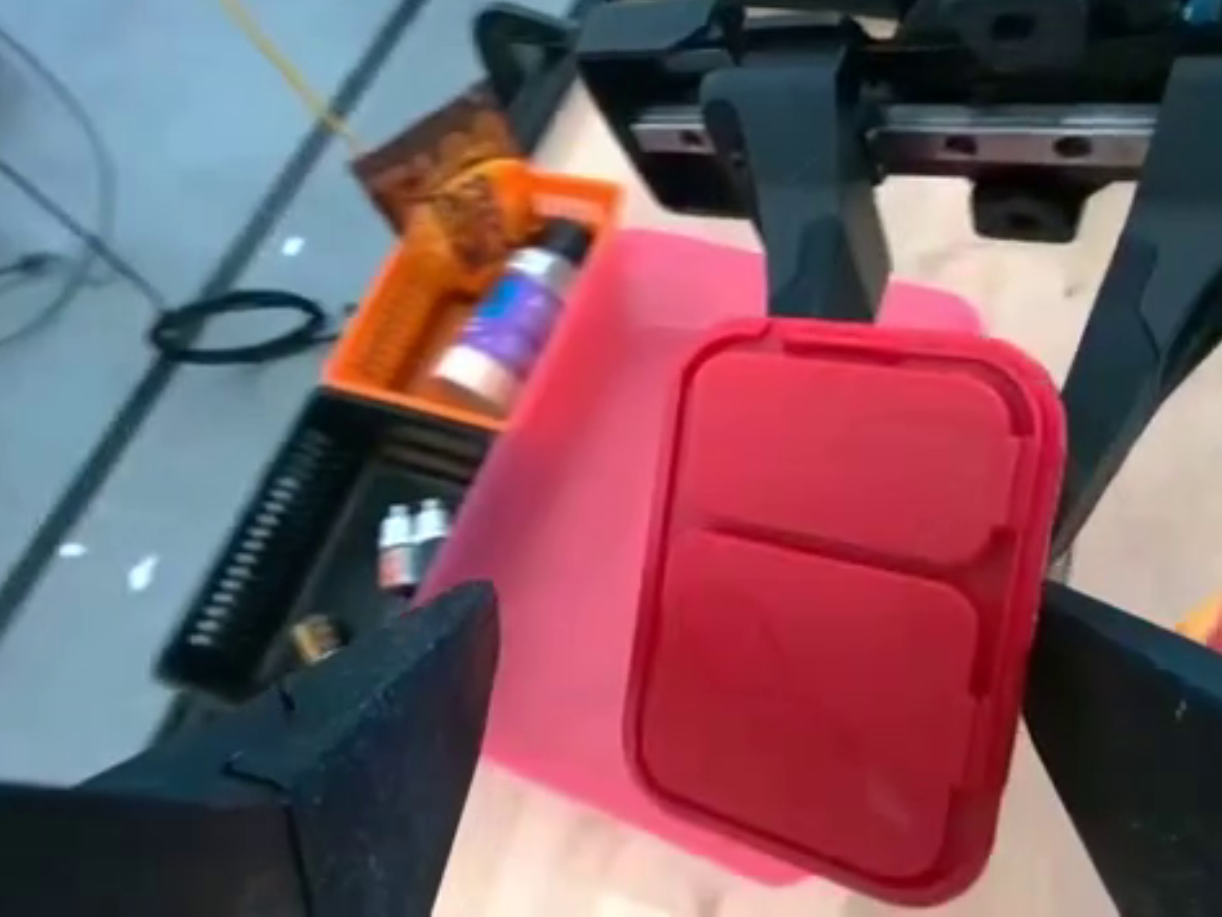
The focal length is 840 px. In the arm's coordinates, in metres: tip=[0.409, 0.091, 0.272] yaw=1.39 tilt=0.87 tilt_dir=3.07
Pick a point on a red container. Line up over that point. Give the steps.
Red container: pixel (861, 453)
Going straight down, the gripper lands at: (743, 606)
Offset right in the picture ≈ 0.016 m
Offset up in the picture ≈ 0.009 m
Picture right, in the arm's axes = (cos(yaw), sin(yaw)) = (cos(1.39), sin(1.39)) = (0.180, 0.984)
Picture up, in the arm's axes = (-sin(yaw), cos(yaw)) = (-0.984, 0.180)
Move = offset right × picture right + offset up × picture up = 0.016 × (0.180, 0.984) + 0.009 × (-0.984, 0.180) = (-0.006, 0.017) m
New position = tip + move = (0.409, 0.091) + (-0.006, 0.017) = (0.403, 0.108) m
Distance to move = √((-0.006)² + 0.017²) = 0.018 m
Already lined up (within 0.02 m)? 0.018 < 0.02, so yes
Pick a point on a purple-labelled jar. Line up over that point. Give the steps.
Purple-labelled jar: pixel (489, 360)
Going straight down, the gripper lands at: (743, 606)
Offset right in the picture ≈ -0.128 m
Offset up in the picture ≈ 0.211 m
Picture right, in the arm's axes = (cos(yaw), sin(yaw)) = (cos(1.39), sin(1.39)) = (0.180, 0.984)
Picture up, in the arm's axes = (-sin(yaw), cos(yaw)) = (-0.984, 0.180)
Move = offset right × picture right + offset up × picture up = -0.128 × (0.180, 0.984) + 0.211 × (-0.984, 0.180) = (-0.231, -0.088) m
New position = tip + move = (0.409, 0.091) + (-0.231, -0.088) = (0.178, 0.003) m
Distance to move = √((-0.231)² + (-0.088)²) = 0.247 m
Already lined up (within 0.02 m)? 0.247 ≥ 0.02, so no
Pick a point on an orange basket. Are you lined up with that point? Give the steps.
Orange basket: pixel (404, 326)
Going straight down, the gripper lands at: (743, 606)
Offset right in the picture ≈ -0.187 m
Offset up in the picture ≈ 0.252 m
Picture right, in the arm's axes = (cos(yaw), sin(yaw)) = (cos(1.39), sin(1.39)) = (0.180, 0.984)
Picture up, in the arm's axes = (-sin(yaw), cos(yaw)) = (-0.984, 0.180)
Move = offset right × picture right + offset up × picture up = -0.187 × (0.180, 0.984) + 0.252 × (-0.984, 0.180) = (-0.282, -0.139) m
New position = tip + move = (0.409, 0.091) + (-0.282, -0.139) = (0.127, -0.048) m
Distance to move = √((-0.282)² + (-0.139)²) = 0.314 m
Lined up (within 0.02 m)? 0.314 ≥ 0.02, so no
